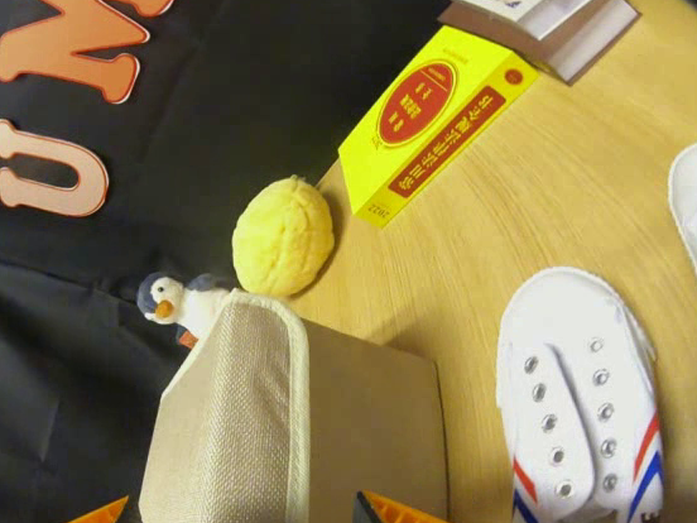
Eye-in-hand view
Input: Give the 3D distance separating the spot at pixel column 438, row 272 and the storage box at column 293, row 494.
Output: Roughly 25.5 cm in a straight line.
Input: For this image, determine the depth of the spot at pixel column 188, row 130.
Output: The camera is 75.1 cm from the spot at pixel column 188, row 130.
Input: What's the range from the camera to the spot at pixel column 438, row 272?
Output: Maybe 36.4 cm.
